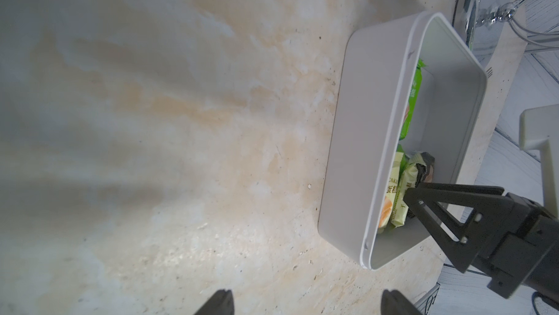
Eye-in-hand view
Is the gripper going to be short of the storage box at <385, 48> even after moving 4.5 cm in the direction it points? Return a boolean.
true
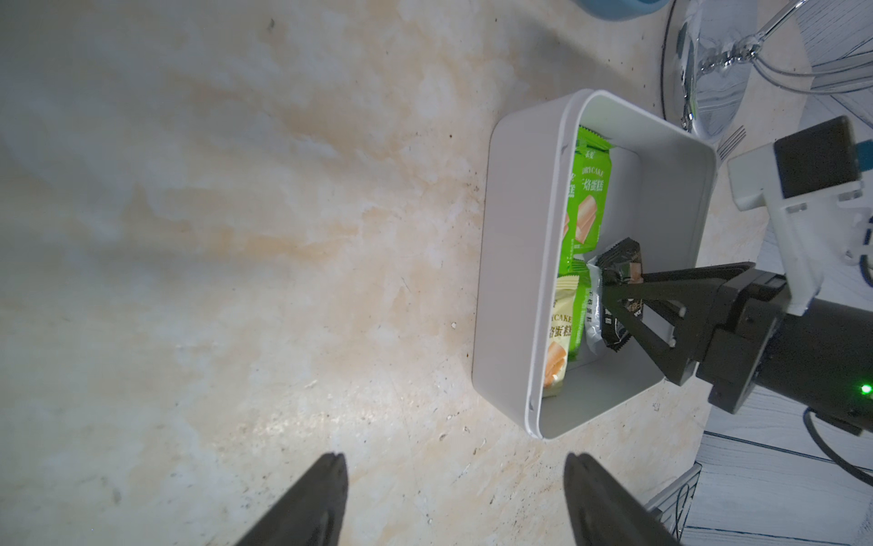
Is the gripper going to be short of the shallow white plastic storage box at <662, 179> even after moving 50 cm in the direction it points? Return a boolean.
false
